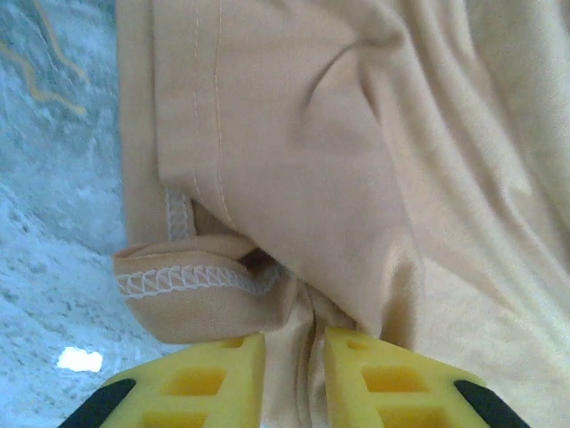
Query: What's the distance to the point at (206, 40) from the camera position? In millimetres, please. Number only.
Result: 95
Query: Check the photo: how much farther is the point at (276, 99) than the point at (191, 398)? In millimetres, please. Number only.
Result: 42
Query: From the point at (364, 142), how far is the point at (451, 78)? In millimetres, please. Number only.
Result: 41
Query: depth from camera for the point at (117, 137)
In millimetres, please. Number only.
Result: 96
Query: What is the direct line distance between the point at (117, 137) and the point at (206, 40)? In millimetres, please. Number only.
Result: 36
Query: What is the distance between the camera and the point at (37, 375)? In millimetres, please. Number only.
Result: 100
